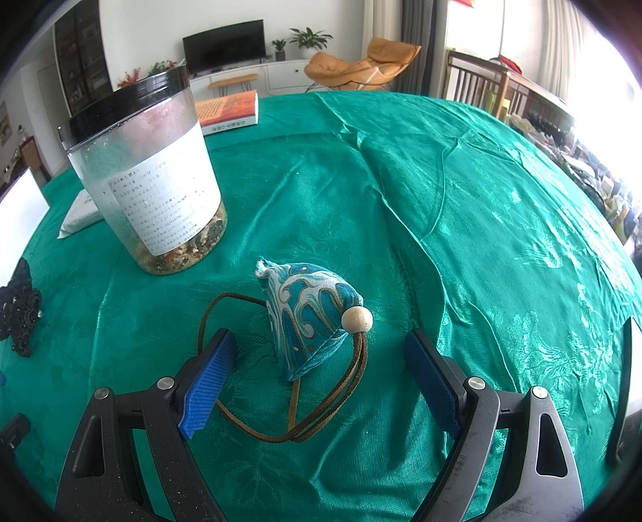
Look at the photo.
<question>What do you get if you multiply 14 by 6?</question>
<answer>Multiplying 14 by 6 gives 84.</answer>
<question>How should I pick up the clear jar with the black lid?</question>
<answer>Grip it firmly around its body and keep it upright, rather than lifting it by the lid.</answer>
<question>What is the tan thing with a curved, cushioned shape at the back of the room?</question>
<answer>A lounge chair</answer>
<question>Between the spot at (309, 431) and the spot at (247, 360), which is nearer the lens?</question>
<answer>spot at (309, 431)</answer>
<question>What depth does the camera see the orange chair @ (361, 66) at, in cm? Just the number.</question>
<answer>126.4</answer>
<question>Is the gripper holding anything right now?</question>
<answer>No, its jaws are open and empty.</answer>
